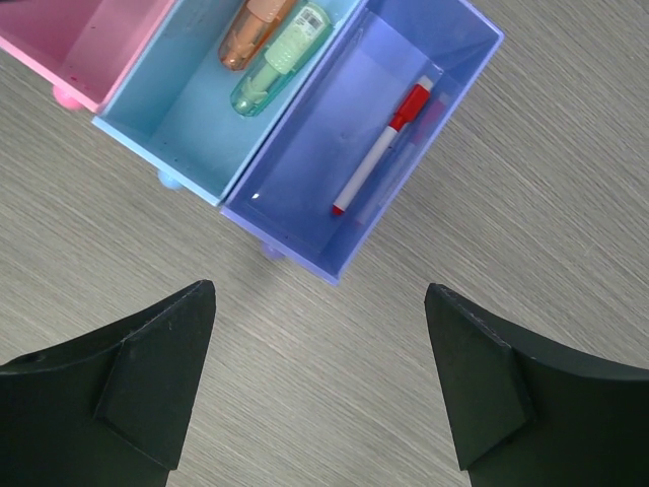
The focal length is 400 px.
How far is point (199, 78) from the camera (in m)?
0.265
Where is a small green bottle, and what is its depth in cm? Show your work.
Position in the image: (307, 29)
Endpoints: (265, 49), (295, 73)
Apparent size = √((295 − 265)² + (73 − 49)²) = 38 px
True size ≈ 2.4 cm
Depth = focal length × true size ÷ apparent size = 400 × 2.4 ÷ 38 = 25.3 cm
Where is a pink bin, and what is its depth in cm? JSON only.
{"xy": [82, 45], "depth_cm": 25.8}
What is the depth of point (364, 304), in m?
0.299
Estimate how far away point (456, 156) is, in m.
0.293
